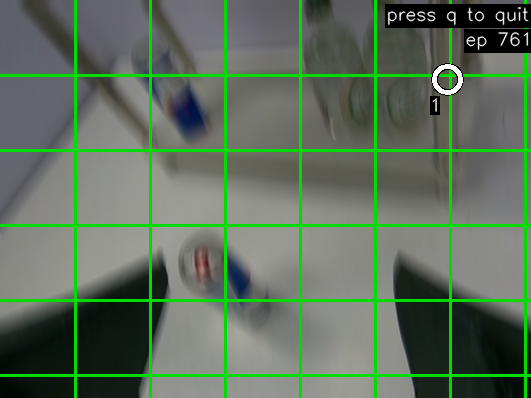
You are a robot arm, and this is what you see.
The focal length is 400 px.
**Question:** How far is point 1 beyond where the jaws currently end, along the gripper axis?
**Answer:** 0.233 m

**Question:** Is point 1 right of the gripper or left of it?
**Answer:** right

